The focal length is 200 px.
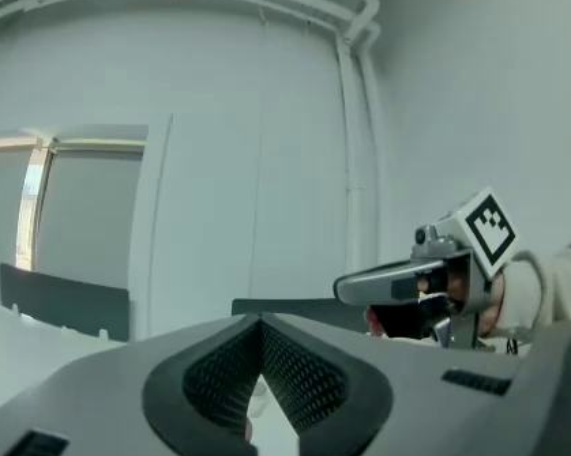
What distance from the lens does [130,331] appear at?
0.713 metres

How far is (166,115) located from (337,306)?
4.112 ft

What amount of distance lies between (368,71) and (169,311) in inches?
76.02

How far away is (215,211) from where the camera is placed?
2.955 ft

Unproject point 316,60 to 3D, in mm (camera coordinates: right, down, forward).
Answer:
(245, -1145, 1170)

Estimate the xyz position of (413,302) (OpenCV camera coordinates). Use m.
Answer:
(0.125, 0.073, 0.181)

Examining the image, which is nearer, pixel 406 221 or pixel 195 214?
pixel 195 214

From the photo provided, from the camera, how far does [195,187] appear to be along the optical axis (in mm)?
873

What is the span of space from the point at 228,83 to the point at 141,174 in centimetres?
68.5

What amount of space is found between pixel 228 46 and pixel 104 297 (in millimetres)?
1509

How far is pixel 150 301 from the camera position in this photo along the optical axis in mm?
773

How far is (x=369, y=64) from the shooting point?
1219mm

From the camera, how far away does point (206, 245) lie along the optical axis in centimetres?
87.8

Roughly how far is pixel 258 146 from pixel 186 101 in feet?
1.489

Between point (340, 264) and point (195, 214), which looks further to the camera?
point (340, 264)

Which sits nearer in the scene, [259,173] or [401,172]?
[259,173]

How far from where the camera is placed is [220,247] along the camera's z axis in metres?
0.899

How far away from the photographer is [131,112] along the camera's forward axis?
2.525ft

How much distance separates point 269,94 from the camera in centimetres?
103.0

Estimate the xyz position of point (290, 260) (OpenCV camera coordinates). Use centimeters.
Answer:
(2.8, 16.2, 101.0)

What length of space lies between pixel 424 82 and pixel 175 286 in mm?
1763
